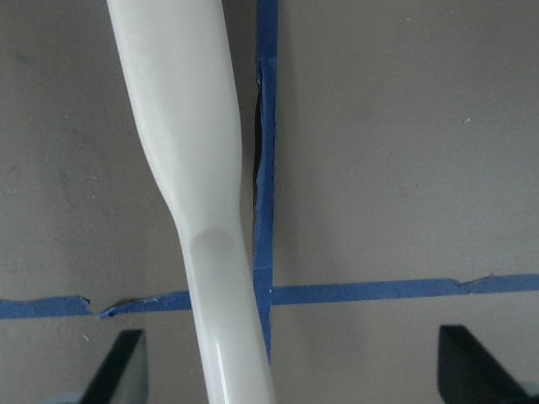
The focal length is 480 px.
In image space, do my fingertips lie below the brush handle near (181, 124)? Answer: yes
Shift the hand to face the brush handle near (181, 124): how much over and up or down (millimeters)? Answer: 38 left, 72 up
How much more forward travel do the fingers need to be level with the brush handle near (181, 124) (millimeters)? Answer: 16
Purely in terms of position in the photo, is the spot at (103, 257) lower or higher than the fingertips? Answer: higher
